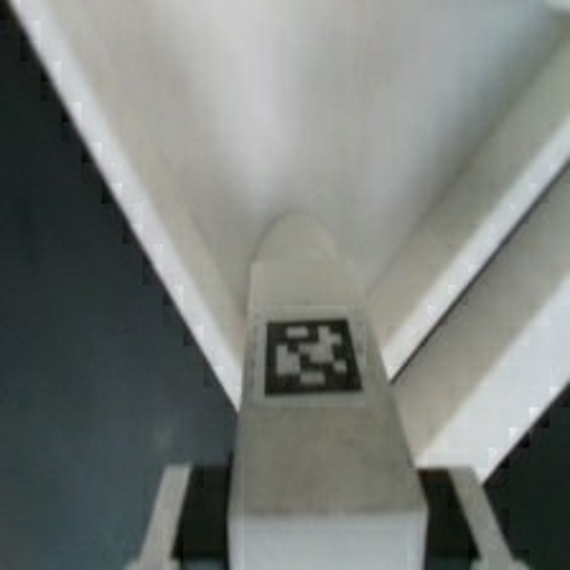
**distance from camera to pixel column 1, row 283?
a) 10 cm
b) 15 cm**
b) 15 cm

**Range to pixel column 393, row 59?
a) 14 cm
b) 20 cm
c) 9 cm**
a) 14 cm

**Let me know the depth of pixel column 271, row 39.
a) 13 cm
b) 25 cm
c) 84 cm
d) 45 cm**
a) 13 cm

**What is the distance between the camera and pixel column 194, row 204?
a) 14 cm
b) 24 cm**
a) 14 cm

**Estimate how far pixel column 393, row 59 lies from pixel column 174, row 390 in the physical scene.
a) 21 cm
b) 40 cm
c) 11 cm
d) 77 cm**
c) 11 cm

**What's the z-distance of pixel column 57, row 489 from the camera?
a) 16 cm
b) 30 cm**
a) 16 cm

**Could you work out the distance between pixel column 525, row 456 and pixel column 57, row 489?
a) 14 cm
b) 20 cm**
b) 20 cm

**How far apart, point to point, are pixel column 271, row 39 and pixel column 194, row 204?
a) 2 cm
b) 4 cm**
b) 4 cm

